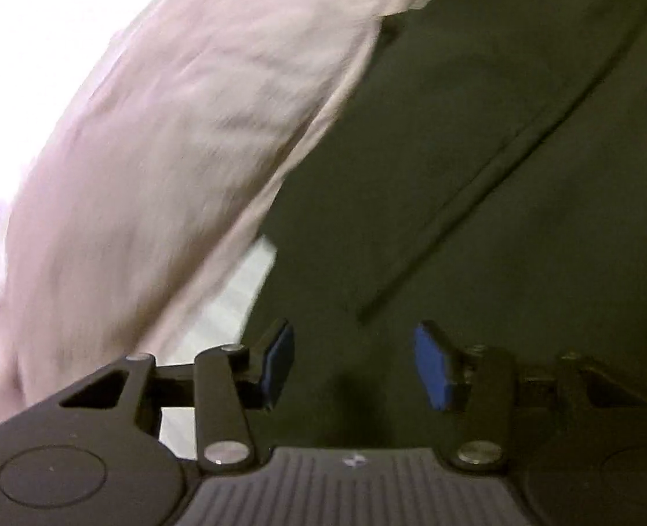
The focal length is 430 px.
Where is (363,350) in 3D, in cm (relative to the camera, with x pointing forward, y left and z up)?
(21.8, -2.0, -4.5)

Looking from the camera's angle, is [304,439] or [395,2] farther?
[395,2]

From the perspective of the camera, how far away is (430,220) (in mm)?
223

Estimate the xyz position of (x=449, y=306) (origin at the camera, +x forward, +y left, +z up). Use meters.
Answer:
(0.204, -0.060, -0.021)

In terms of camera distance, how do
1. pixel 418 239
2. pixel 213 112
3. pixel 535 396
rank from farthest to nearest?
1. pixel 213 112
2. pixel 418 239
3. pixel 535 396

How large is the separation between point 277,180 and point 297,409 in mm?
153

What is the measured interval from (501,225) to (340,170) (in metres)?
0.111

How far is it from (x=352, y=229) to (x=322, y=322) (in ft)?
0.184

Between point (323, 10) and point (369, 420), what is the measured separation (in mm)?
307

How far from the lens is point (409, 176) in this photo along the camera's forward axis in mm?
242

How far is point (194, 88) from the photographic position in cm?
30.5

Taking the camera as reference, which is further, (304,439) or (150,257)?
(150,257)

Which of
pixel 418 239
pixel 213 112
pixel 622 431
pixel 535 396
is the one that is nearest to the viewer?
pixel 622 431

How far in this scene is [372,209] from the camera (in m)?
0.247

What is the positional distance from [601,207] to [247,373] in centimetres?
17.6

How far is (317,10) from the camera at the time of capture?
31.6 cm

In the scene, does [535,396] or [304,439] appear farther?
[304,439]

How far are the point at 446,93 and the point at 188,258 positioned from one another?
20.2 centimetres

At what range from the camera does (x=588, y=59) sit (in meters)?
0.205

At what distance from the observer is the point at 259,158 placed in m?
0.294

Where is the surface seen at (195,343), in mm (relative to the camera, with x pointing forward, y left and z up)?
(276, 85, -53)

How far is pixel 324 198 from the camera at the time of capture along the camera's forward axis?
0.269m

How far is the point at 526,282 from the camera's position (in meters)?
0.187
